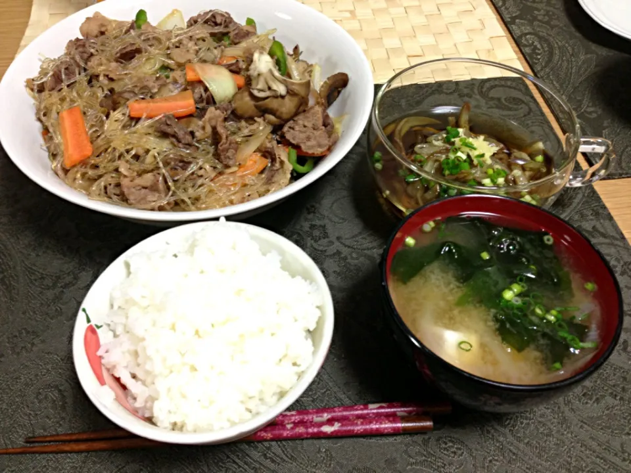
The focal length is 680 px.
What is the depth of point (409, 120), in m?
0.421
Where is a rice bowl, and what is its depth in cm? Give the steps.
Pixel: (195, 346)
Edge pixels: (79, 376), (327, 291)
Size in pixels = √((327 − 79)² + (376 − 291)²) = 262 px
Real size ≈ 12.2 cm
Depth = focal length × real size / size in pixels = 680 × 12.2 / 262 = 31.7 cm
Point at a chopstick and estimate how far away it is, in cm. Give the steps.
Pixel: (287, 418)
Edge pixels: (24, 441), (448, 405)
Size in pixels = √((448 − 24)² + (441 − 405)²) = 426 px
Real size ≈ 20.6 cm
Depth = focal length × real size / size in pixels = 680 × 20.6 / 426 = 32.9 cm
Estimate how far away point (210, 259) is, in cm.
33.2
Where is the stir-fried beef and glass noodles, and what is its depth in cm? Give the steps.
Pixel: (182, 112)
Edge pixels: (37, 110), (340, 117)
Size in pixels = √((340 − 37)² + (117 − 110)²) = 303 px
Real size ≈ 18.5 cm
Depth = focal length × real size / size in pixels = 680 × 18.5 / 303 = 41.5 cm
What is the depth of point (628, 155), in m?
0.453
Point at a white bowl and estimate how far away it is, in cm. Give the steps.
Pixel: (102, 308)
Edge pixels: (76, 367), (330, 298)
Size in pixels = √((330 − 76)² + (367 − 298)²) = 263 px
Real size ≈ 12.3 cm
Depth = focal length × real size / size in pixels = 680 × 12.3 / 263 = 31.8 cm
